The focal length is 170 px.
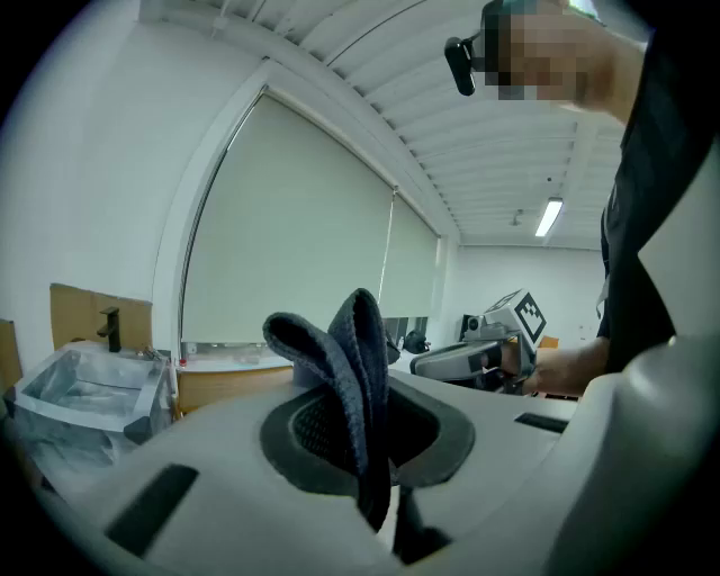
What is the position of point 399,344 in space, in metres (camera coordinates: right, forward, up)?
(0.608, 2.489, -0.927)

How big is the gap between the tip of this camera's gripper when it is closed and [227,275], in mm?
1123

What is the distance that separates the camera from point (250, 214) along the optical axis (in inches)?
37.39

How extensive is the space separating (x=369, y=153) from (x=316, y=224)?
106.7 cm

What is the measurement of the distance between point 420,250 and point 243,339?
8.848ft

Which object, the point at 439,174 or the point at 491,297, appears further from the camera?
the point at 491,297

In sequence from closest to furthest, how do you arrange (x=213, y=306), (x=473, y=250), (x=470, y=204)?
(x=213, y=306) < (x=470, y=204) < (x=473, y=250)

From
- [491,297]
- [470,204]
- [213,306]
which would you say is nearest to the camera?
[213,306]

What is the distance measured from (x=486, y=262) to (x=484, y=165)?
252.8 cm

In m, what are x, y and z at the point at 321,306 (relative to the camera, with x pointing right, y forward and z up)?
(-0.325, 1.386, -0.184)

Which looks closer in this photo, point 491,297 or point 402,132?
point 402,132

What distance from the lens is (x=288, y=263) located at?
46.13 inches

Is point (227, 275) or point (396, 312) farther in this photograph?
point (396, 312)

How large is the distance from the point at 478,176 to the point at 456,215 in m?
1.304

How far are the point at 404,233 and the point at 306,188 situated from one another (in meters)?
1.547

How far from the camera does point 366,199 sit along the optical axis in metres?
1.732

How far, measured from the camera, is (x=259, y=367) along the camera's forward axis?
1.183 m

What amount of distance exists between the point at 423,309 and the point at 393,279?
3.947 feet

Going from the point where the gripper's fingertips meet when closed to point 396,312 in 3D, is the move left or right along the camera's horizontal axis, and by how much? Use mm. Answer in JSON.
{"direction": "right", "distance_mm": 487}

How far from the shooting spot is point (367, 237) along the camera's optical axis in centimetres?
177.0

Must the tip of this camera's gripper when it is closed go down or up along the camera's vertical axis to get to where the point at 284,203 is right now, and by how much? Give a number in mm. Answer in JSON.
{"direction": "up", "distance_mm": 646}

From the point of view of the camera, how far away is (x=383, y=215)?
1.967m

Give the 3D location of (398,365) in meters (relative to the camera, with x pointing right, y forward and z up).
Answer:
(0.484, 1.990, -1.014)

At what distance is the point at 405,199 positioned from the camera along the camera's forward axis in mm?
2313

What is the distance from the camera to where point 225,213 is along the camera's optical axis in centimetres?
83.7

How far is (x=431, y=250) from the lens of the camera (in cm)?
313.9

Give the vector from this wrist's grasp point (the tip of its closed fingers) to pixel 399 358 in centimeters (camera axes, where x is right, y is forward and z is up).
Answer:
(53.1, 206.2, -95.1)
